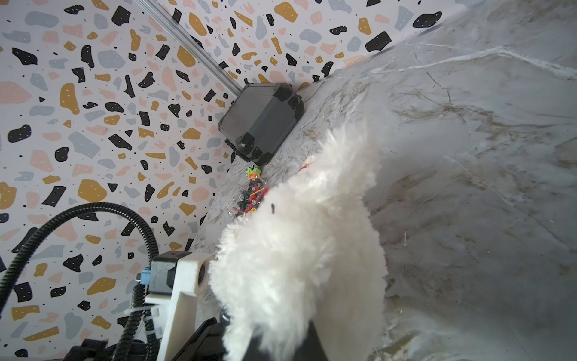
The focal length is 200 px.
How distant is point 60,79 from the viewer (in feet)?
1.788

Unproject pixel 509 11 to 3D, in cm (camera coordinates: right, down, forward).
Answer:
(34.3, -23.8, 31.0)

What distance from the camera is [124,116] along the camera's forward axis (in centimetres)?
62.8

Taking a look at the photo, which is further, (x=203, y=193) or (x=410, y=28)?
(x=203, y=193)

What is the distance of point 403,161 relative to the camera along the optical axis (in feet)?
1.011

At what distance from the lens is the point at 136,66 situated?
647 mm

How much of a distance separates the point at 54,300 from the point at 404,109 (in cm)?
91.9

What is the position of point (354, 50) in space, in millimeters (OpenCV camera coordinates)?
(187, -317, 538)

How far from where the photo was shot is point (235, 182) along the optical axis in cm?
66.9

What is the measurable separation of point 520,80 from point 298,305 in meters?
0.378

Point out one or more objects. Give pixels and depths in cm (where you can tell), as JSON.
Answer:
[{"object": "fur", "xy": [300, 250]}, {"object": "dark grey hard case", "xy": [262, 122], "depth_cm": 52.9}]

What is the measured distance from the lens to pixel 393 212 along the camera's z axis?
281 millimetres

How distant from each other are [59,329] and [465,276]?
87.9 cm

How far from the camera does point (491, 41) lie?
306mm

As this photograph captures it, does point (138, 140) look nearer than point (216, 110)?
Yes

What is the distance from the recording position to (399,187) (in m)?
0.292

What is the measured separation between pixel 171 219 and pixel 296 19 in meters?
0.692

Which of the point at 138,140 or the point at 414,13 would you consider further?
the point at 138,140
